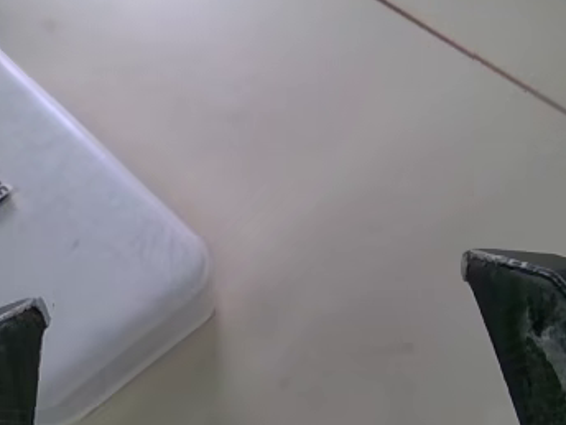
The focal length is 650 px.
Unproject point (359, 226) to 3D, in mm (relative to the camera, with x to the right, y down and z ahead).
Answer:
(30, 6, 266)

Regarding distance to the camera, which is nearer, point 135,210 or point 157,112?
point 135,210

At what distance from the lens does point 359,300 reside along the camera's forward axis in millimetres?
244

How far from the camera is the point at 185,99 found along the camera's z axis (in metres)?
0.301

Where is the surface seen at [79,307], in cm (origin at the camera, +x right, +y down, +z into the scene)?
(-6.7, 3.1, 20.7)

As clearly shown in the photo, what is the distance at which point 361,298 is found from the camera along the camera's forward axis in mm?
245

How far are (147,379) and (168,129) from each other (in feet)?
0.388

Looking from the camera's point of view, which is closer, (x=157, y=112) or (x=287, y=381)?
(x=287, y=381)

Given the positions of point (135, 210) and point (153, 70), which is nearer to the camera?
point (135, 210)

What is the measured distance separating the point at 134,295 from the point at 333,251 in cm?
8.3

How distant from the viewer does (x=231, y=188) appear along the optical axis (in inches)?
10.68

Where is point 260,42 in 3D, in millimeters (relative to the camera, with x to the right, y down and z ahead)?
(-12, -84, 331)

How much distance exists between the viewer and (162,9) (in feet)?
1.119

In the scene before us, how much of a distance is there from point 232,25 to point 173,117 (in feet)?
0.232

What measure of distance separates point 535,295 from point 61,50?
286 millimetres

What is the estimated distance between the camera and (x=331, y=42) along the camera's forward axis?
1.097 feet

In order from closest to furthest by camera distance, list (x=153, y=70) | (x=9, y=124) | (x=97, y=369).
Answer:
1. (x=97, y=369)
2. (x=9, y=124)
3. (x=153, y=70)

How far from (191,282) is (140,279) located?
0.018 m

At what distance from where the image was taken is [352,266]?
0.253 metres

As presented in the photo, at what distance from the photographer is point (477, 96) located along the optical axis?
0.317 m

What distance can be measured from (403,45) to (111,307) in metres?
0.205

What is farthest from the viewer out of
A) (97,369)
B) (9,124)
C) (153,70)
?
(153,70)

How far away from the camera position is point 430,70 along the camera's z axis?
0.326 metres
